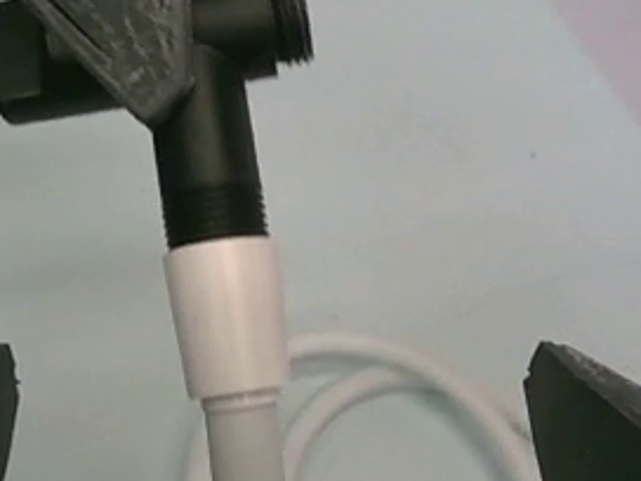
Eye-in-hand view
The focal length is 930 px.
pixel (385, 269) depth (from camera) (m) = 0.576
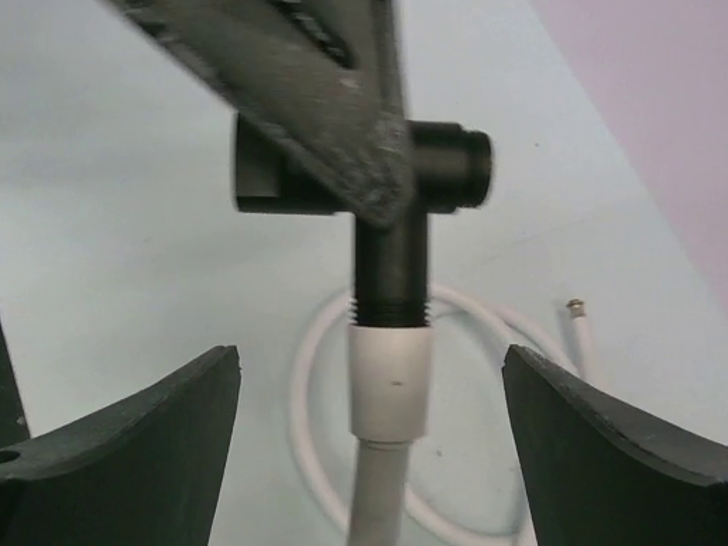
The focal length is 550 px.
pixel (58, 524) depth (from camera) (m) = 0.065
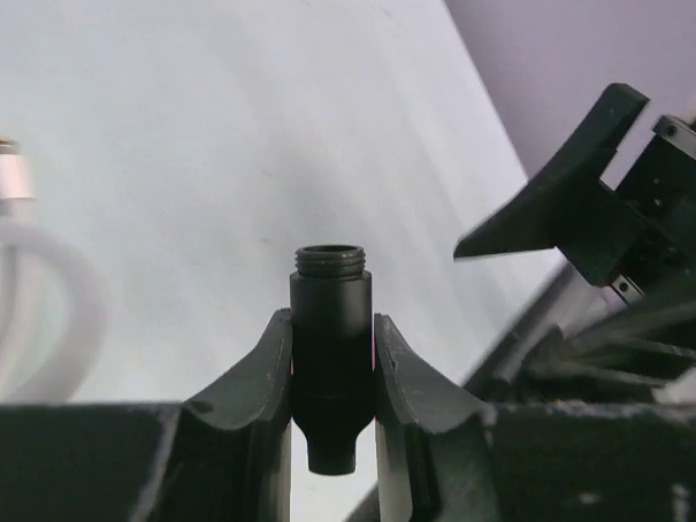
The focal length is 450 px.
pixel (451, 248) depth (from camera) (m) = 0.580
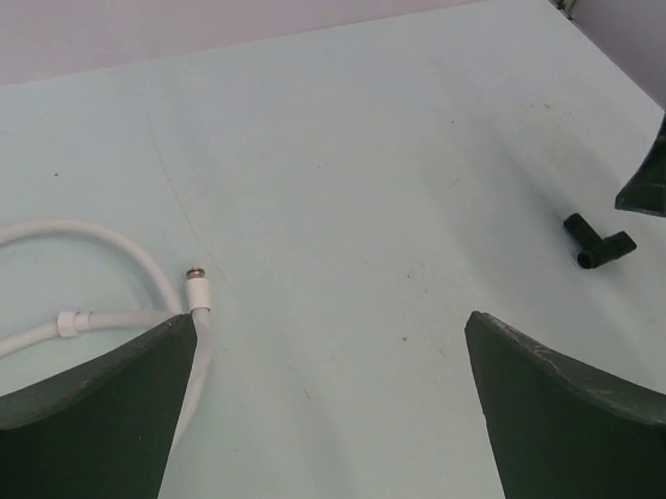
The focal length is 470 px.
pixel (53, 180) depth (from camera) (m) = 0.483
